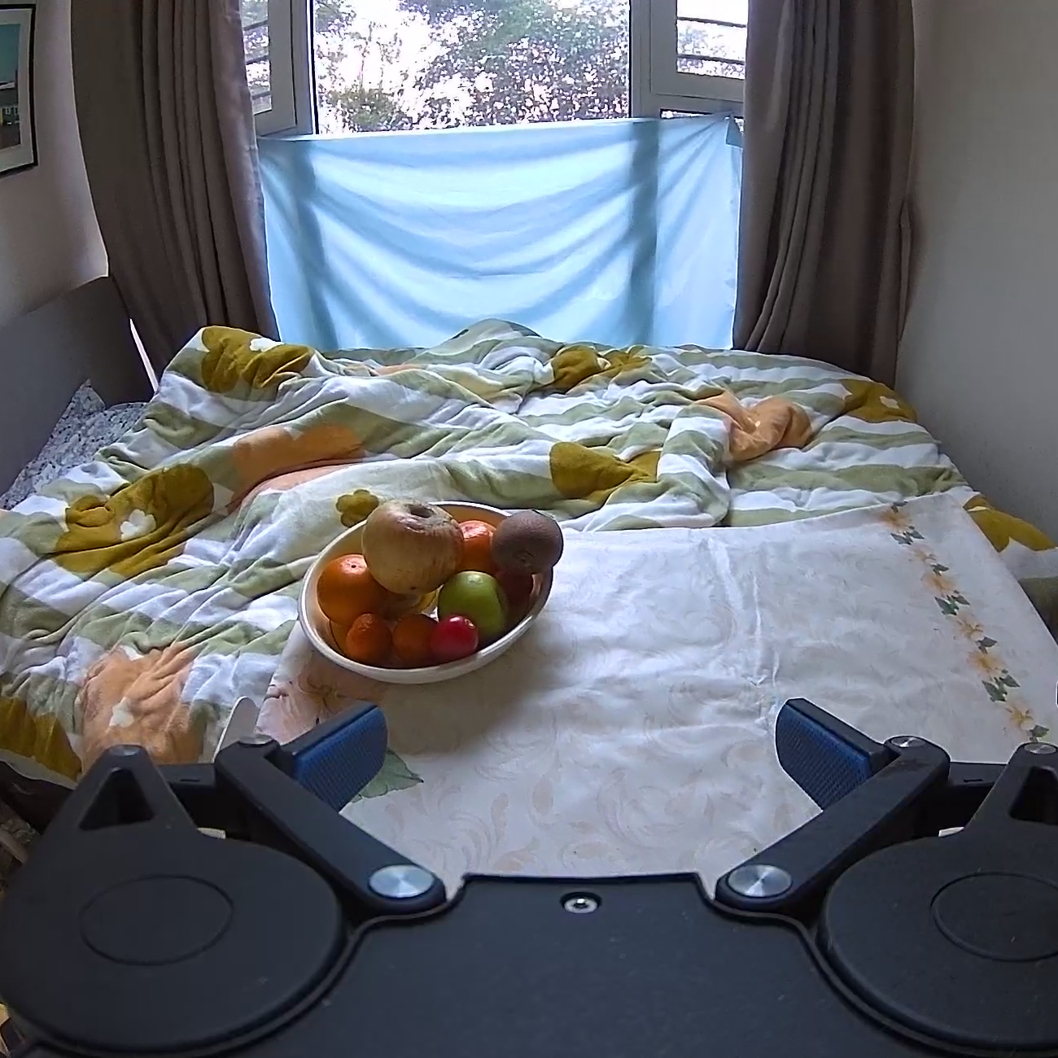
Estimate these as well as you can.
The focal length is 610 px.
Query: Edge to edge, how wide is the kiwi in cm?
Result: Approximately 4.9 cm.
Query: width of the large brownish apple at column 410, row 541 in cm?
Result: Approximately 6.7 cm.
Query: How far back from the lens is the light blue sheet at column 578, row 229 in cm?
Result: Approximately 139.2 cm.
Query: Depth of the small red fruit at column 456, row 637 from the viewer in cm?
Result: Approximately 37.2 cm.
